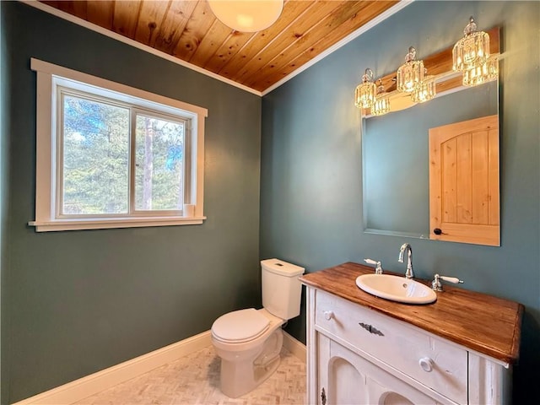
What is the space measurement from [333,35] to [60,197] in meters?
2.11

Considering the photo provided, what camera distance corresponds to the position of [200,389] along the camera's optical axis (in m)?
1.53

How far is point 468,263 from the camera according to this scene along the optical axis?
1043mm

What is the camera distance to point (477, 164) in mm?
1024

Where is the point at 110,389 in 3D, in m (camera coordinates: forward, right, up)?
(1.52, -1.08, -1.27)

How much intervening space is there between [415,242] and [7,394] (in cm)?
239

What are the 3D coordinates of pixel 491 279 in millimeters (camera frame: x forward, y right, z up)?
(980, 968, -337)

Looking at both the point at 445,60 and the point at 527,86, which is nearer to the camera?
the point at 527,86

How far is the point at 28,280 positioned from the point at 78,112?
1090 millimetres

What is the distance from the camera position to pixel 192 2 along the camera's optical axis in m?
1.28

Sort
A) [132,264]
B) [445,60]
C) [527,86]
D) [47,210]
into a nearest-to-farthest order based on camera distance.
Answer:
[527,86]
[445,60]
[47,210]
[132,264]

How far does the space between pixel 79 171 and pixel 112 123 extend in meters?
0.41

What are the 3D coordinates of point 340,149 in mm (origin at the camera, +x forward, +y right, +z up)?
(1596, 501, 375)

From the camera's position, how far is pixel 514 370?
36.6 inches

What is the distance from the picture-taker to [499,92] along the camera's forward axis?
975 millimetres

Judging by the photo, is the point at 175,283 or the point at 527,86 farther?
the point at 175,283

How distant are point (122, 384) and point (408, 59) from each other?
8.86ft

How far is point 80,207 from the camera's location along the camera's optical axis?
5.04ft

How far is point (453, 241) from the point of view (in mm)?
1091

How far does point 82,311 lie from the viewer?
1.46 meters

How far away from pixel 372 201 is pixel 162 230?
1553 mm

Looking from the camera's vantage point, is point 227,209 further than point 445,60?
Yes

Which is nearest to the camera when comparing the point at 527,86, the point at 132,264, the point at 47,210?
the point at 527,86
